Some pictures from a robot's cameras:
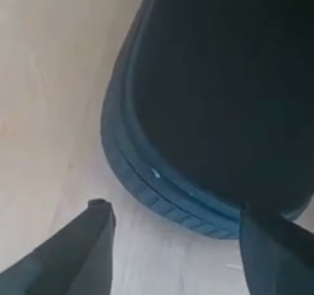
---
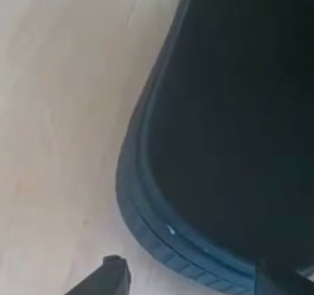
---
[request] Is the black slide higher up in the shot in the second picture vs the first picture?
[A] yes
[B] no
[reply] B
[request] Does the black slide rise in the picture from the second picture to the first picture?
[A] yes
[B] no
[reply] A
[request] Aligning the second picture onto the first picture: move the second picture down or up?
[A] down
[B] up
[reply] B
